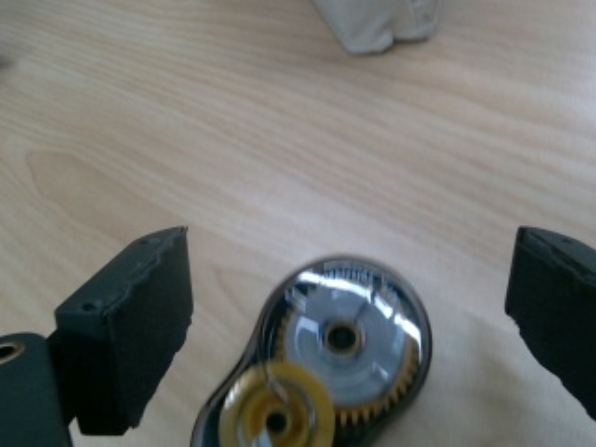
Measure the straight-line distance from the white case at (x=377, y=23) to the surface at (x=272, y=321). -> Just about 13.4 centimeters.
So how far away from us is the surface at (x=174, y=388) in this picture? -> The camera is 12.8 centimeters from the surface at (x=174, y=388).
I want to know how far the surface at (x=110, y=58) is from the surface at (x=174, y=388). -> approx 19.0 centimeters
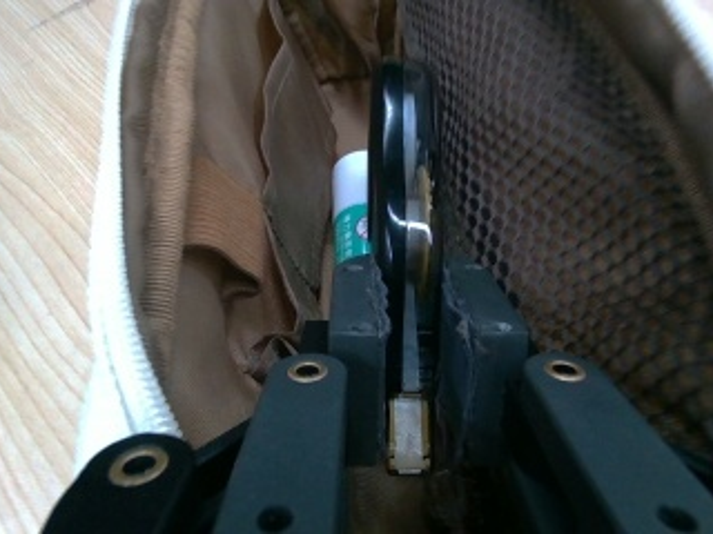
Measure the straight-line distance from the strap at (x=219, y=212) to the green label at (x=350, y=216). -> Just about 8.0 centimeters.
So how far away from us is the green label at (x=350, y=216) in this picture? -> The camera is 16.7 centimeters from the green label at (x=350, y=216).
I want to know how far the surface at (x=649, y=99) is from the surface at (x=94, y=27). -> approx 33.0 centimeters
